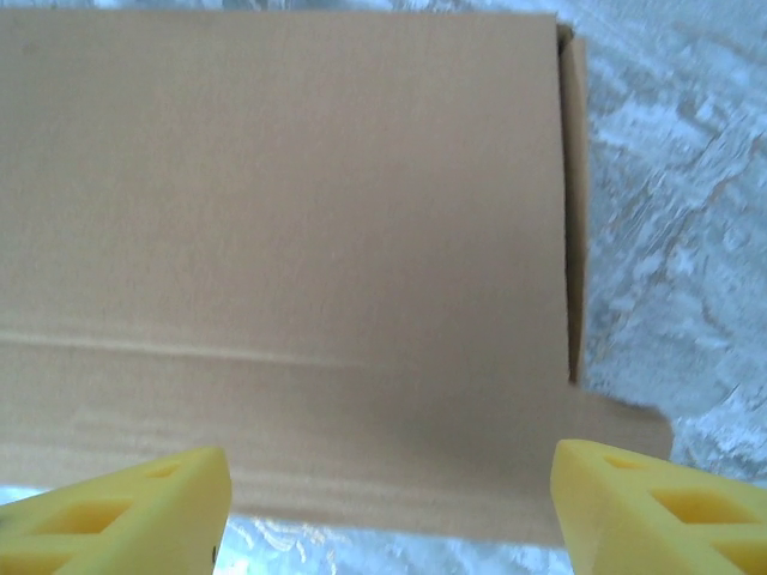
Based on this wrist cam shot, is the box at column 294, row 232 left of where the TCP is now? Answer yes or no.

Yes.

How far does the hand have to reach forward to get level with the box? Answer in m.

0.104 m.

